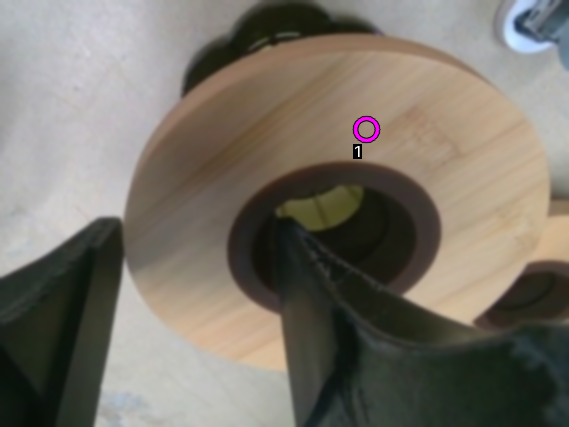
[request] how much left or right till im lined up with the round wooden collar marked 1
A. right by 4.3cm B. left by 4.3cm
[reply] A
